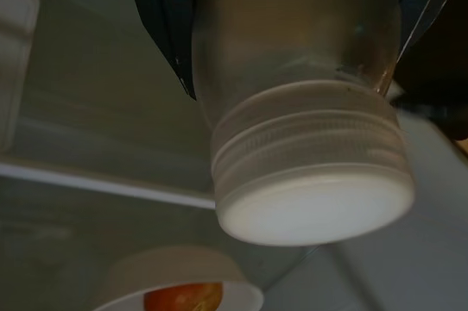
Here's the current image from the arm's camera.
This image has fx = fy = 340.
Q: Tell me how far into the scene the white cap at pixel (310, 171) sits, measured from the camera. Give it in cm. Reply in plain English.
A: The camera is separated from the white cap at pixel (310, 171) by 5.7 centimetres.
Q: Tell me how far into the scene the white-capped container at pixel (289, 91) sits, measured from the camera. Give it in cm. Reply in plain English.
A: The camera is separated from the white-capped container at pixel (289, 91) by 6.2 centimetres.
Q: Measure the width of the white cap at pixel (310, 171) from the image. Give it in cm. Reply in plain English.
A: To grasp the white cap at pixel (310, 171), the gripper must open about 3.7 centimetres.
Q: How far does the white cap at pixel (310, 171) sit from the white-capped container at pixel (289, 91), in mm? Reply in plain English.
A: As the crow flies, the white-capped container at pixel (289, 91) to the white cap at pixel (310, 171) is 15 millimetres.
